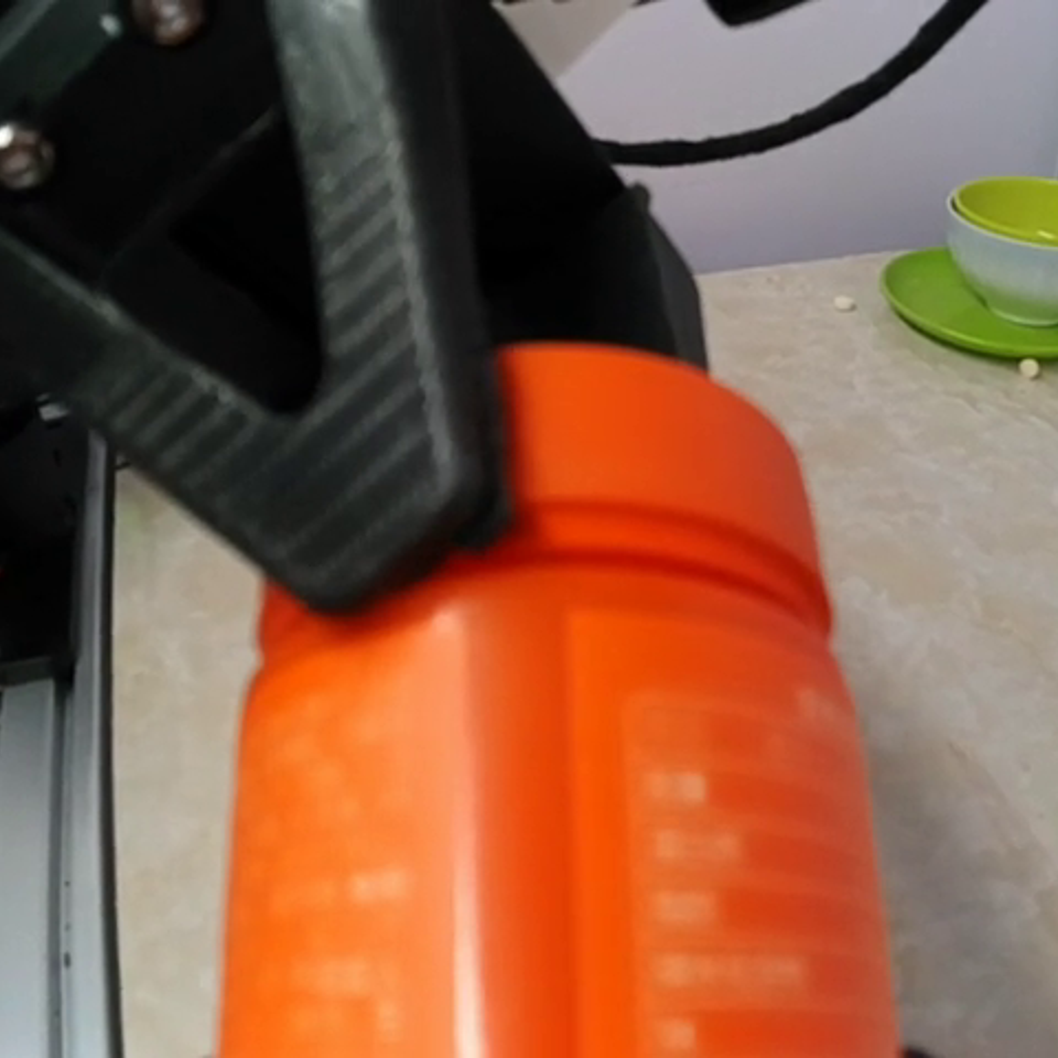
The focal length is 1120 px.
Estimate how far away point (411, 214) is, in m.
0.08
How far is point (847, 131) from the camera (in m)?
0.76
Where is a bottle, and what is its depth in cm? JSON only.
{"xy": [552, 821], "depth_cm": 6.5}
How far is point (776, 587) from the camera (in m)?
0.08
